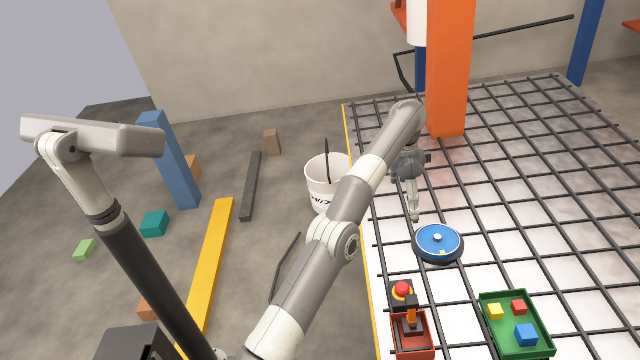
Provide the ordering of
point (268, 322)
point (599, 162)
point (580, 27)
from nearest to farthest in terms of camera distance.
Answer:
1. point (268, 322)
2. point (599, 162)
3. point (580, 27)

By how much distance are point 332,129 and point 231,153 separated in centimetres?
96.6

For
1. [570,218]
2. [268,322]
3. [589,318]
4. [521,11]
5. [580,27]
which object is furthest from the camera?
[521,11]

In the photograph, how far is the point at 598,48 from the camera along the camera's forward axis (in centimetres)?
384.0

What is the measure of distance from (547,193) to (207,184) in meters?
2.53

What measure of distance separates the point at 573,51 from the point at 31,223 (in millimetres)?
4891

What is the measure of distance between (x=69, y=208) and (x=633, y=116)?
471.0 centimetres

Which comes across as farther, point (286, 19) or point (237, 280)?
point (286, 19)

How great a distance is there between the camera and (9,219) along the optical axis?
331.9 centimetres

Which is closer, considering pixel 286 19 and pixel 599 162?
pixel 599 162

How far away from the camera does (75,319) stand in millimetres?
2392

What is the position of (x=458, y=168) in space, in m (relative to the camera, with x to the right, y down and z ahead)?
(0.633, -0.053, 1.781)

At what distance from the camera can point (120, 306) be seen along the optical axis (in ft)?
7.93

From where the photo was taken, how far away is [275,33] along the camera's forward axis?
144.82 inches

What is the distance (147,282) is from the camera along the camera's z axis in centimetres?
68.8

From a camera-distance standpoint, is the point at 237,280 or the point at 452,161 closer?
the point at 452,161

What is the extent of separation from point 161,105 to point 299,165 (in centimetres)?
183.4

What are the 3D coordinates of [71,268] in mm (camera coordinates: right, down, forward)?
(-1749, 623, 2743)

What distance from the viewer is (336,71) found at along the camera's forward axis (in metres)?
3.93

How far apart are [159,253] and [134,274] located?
7.342 ft

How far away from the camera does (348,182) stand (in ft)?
2.84

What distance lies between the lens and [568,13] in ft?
11.90

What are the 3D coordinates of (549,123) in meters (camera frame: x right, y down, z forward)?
(1.145, -0.282, 1.944)
